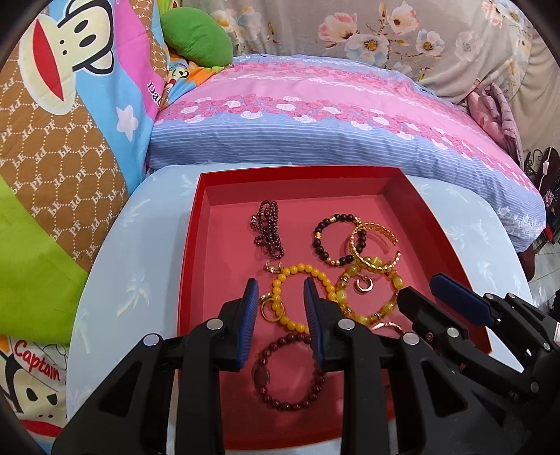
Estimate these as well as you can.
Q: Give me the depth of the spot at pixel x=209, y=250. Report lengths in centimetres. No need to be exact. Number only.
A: 21
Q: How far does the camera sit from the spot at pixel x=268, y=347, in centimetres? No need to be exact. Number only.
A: 15
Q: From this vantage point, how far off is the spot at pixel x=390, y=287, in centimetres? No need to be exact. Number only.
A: 19
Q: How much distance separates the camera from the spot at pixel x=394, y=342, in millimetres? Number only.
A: 68
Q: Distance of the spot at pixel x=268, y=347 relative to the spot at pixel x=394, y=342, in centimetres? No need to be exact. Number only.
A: 11
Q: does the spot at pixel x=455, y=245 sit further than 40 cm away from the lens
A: No
